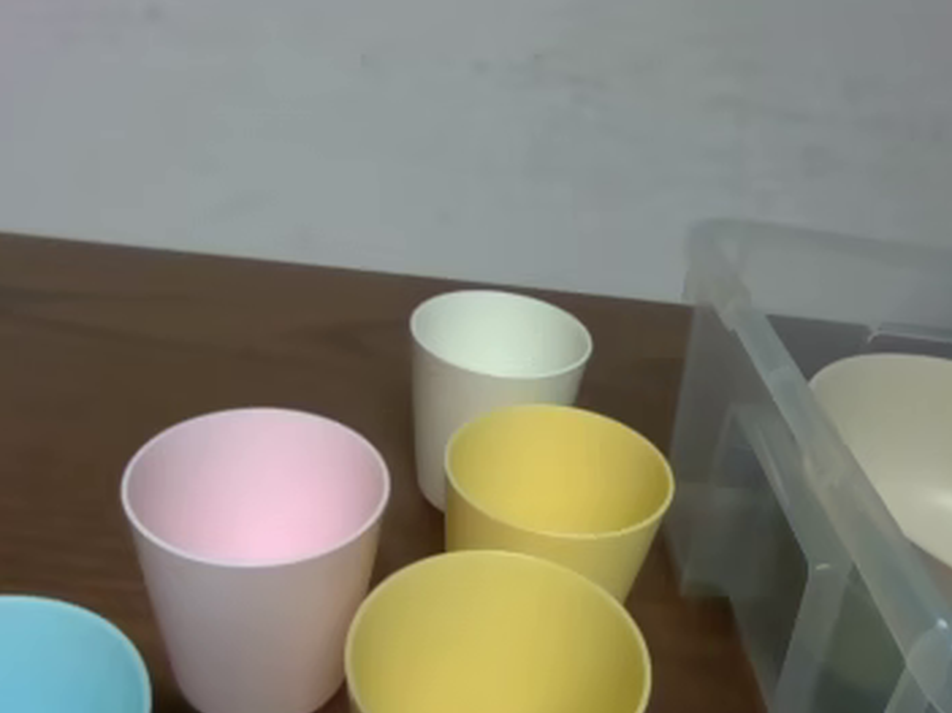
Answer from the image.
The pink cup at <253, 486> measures 6.6 centimeters across.
